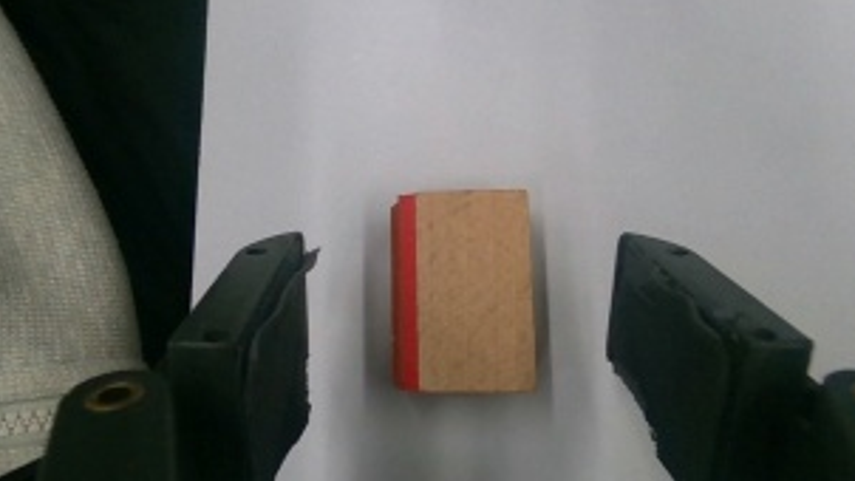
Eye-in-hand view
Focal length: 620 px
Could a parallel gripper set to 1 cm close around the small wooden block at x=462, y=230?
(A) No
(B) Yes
A
